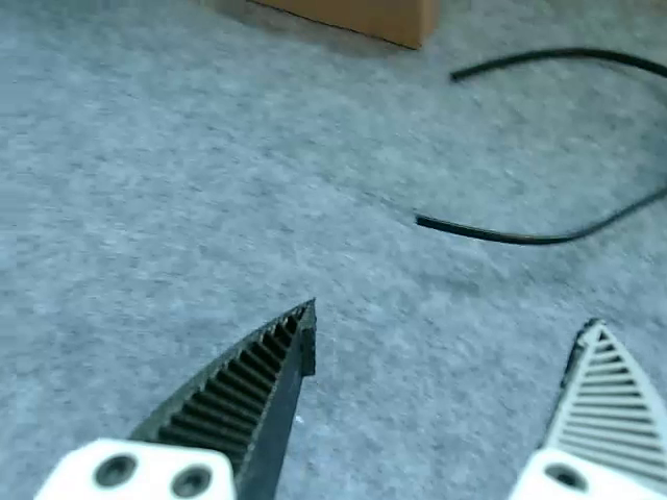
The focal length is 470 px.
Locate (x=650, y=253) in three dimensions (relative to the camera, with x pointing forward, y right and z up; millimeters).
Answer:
(219, 146, 0)

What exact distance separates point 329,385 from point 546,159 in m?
0.167

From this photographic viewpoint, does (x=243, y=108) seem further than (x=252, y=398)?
Yes

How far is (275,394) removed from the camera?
0.101 metres

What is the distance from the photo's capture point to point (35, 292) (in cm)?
25.7

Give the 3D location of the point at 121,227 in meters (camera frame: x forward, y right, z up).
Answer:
(0.273, -0.124, 0.015)

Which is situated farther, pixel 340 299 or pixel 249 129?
pixel 249 129

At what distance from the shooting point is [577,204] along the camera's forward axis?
0.238 metres

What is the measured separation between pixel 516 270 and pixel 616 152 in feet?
0.308

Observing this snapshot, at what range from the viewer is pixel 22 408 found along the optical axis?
220mm

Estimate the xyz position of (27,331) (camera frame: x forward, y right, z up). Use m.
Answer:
(0.244, -0.159, -0.040)

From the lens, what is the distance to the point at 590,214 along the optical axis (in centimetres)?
23.5

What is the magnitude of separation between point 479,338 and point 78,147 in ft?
0.923

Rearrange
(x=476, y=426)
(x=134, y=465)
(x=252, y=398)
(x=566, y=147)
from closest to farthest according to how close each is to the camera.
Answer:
(x=134, y=465)
(x=252, y=398)
(x=476, y=426)
(x=566, y=147)

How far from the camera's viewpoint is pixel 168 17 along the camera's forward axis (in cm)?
38.7

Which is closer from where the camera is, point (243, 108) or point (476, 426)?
point (476, 426)

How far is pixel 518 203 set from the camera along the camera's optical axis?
243 mm

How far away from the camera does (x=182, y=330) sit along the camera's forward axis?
23.2cm

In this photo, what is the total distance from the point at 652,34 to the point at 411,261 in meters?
0.226

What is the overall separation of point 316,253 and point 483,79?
160 mm

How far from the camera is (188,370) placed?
0.722ft

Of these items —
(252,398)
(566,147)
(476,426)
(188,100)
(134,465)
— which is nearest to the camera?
(134,465)

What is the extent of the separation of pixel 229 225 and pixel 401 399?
134 millimetres
